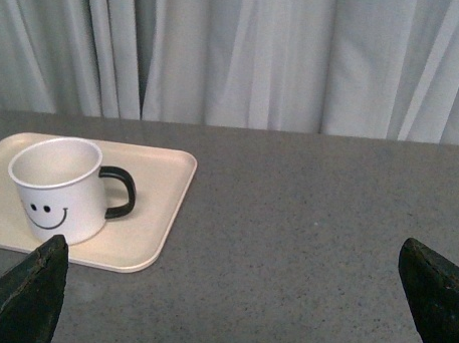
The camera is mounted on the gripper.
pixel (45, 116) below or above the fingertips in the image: above
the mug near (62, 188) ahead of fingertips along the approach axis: 24.2 centimetres
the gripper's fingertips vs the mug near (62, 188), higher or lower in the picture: lower
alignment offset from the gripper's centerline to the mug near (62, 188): 14.2 centimetres left, 14.7 centimetres down
